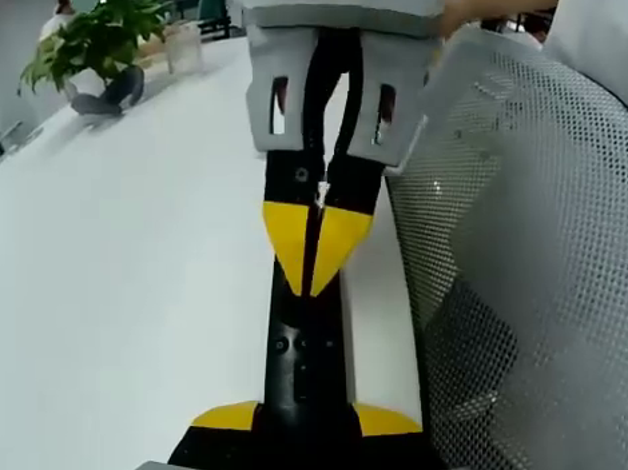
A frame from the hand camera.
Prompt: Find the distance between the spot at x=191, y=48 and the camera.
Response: 51.7 centimeters

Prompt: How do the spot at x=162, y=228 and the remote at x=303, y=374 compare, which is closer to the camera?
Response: the remote at x=303, y=374

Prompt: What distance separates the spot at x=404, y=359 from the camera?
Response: 13.9 centimeters

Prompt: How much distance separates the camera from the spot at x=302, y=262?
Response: 13.6 centimeters

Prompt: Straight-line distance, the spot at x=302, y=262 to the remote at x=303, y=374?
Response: 5.3 centimeters

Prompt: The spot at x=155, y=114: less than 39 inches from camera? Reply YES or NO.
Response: YES

